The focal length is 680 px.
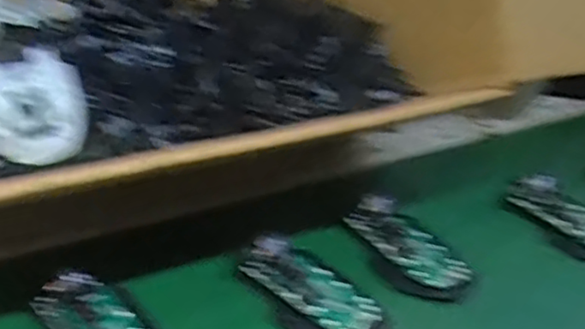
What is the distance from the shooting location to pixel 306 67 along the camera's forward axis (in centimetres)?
58.7

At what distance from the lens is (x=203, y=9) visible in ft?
2.030

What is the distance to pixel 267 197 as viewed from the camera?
24.59 inches

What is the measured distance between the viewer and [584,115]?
86.5cm

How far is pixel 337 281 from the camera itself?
503mm

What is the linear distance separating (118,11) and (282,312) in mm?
271

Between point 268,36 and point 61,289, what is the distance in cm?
29.3

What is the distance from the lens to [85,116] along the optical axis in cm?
41.9

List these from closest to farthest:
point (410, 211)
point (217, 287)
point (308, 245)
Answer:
1. point (217, 287)
2. point (308, 245)
3. point (410, 211)

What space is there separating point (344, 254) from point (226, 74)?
0.167 metres

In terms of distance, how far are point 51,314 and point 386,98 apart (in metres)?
0.298

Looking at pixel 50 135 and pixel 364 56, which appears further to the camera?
pixel 364 56

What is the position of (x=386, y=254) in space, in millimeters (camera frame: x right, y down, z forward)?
(71, 70, 545)

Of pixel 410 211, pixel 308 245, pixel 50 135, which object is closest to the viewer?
pixel 50 135

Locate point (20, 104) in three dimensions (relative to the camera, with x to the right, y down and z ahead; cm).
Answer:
(-16.5, -3.7, 39.2)

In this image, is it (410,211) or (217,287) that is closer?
(217,287)

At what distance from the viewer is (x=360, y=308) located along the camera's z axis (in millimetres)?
482

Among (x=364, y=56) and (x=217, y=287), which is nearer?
(x=217, y=287)

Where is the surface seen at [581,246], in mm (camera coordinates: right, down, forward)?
(238, 70, 618)

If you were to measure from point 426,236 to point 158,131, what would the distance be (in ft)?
0.785

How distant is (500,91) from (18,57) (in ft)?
1.225

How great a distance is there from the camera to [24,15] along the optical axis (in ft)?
1.697

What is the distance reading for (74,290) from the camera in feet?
1.399
